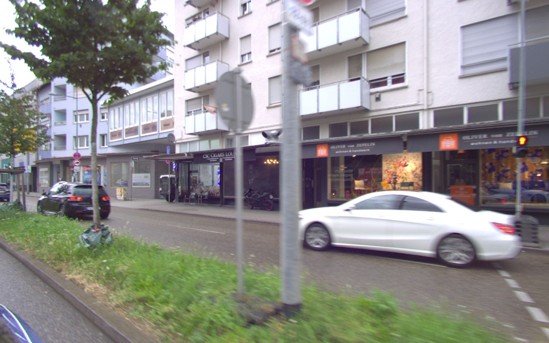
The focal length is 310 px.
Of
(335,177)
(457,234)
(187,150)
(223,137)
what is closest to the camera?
(457,234)

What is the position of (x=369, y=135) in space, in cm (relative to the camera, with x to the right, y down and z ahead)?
(417, -153, 1363)

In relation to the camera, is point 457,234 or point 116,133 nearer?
point 457,234

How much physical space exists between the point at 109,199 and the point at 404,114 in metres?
12.2

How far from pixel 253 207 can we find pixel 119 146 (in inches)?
724

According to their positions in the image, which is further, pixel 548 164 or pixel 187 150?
pixel 187 150

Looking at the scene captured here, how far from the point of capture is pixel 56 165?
1478 inches

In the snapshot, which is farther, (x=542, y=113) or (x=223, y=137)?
(x=223, y=137)

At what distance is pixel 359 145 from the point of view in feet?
38.0

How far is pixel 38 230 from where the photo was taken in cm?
724

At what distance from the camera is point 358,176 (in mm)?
17877

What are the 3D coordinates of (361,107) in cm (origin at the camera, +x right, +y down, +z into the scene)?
(362, -261, 1299)

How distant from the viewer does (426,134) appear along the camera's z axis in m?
10.2

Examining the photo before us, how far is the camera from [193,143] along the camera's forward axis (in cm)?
2105

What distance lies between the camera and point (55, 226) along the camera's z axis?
7.44 meters

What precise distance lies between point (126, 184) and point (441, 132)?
89.3ft

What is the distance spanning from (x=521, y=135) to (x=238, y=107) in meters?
9.25

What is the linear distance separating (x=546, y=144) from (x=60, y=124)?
41.3 meters

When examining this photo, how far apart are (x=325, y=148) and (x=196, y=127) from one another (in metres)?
9.68

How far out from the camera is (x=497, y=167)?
42.9 ft

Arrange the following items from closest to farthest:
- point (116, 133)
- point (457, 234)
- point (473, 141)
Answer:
point (457, 234)
point (473, 141)
point (116, 133)

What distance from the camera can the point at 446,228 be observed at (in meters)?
5.73

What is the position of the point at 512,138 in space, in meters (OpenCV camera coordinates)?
(6.71, -0.89, 8.90)
